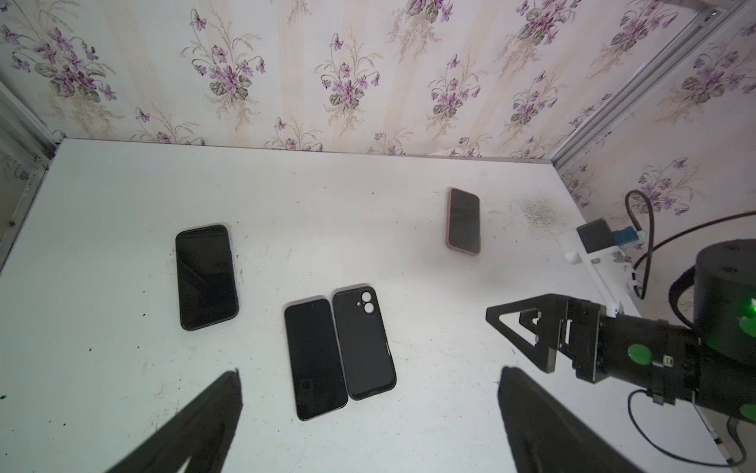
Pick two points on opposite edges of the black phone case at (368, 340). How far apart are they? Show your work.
Physical size ≈ 7.5 cm
Opposite edges: (340, 347), (386, 337)
Size in pixels = sqrt((386 - 340)^2 + (347 - 337)^2) = 47 px
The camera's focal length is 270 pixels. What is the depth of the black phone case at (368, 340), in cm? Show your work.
Depth = focal length * physical size / size in pixels = 270 * 7.5 / 47 = 43.1 cm
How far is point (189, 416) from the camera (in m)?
0.072
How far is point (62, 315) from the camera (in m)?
0.350
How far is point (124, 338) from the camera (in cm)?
35.4
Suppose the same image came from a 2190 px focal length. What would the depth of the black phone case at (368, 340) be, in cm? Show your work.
Depth = focal length * physical size / size in pixels = 2190 * 7.5 / 47 = 349.5 cm
